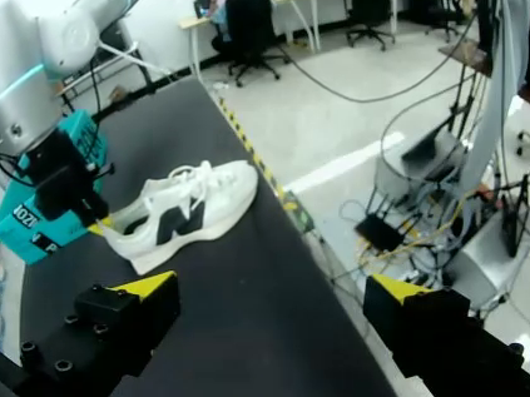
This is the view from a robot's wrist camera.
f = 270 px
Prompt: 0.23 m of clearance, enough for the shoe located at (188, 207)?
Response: yes

